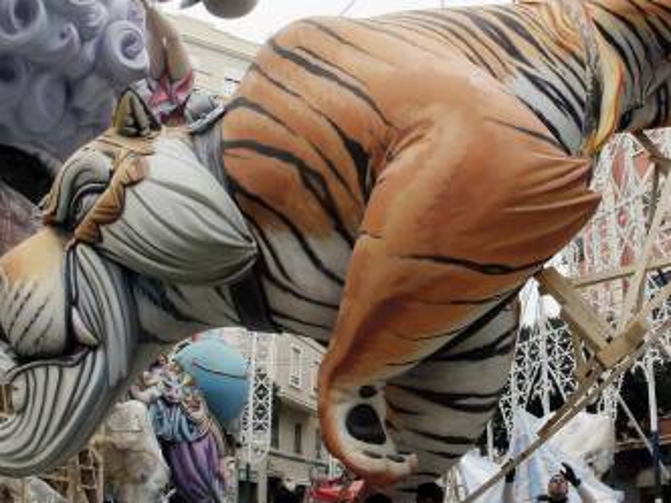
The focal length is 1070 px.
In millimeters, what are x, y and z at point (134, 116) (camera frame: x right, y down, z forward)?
(-599, -411, 3352)

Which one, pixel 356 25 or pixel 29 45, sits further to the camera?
pixel 29 45

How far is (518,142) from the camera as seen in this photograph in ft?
9.08

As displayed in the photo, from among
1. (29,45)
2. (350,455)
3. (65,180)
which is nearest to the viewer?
(350,455)

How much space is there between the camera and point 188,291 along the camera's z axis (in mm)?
3177

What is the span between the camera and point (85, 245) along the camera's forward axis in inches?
123

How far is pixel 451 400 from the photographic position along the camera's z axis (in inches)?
131

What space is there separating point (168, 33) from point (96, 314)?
3.12 meters

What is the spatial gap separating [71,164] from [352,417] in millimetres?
1128

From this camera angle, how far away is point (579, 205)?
9.10 ft

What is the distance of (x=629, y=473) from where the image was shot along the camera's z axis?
26.1 meters

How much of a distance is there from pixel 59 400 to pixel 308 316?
27.9 inches

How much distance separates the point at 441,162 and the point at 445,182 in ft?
0.20

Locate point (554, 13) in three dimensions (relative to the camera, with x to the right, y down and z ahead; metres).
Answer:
(0.75, -0.82, 3.60)

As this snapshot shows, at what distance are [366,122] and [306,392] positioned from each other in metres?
28.0

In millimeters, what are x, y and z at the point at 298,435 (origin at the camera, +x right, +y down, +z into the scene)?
(-1075, 5587, 33261)

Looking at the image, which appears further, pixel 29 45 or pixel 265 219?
pixel 29 45

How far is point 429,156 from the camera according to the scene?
2.78 m

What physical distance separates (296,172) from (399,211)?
42 cm

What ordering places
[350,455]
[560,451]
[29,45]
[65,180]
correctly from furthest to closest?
[560,451] → [29,45] → [65,180] → [350,455]

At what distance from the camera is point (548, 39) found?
137 inches

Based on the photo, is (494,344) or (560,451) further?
(560,451)

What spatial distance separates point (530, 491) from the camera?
10333 millimetres
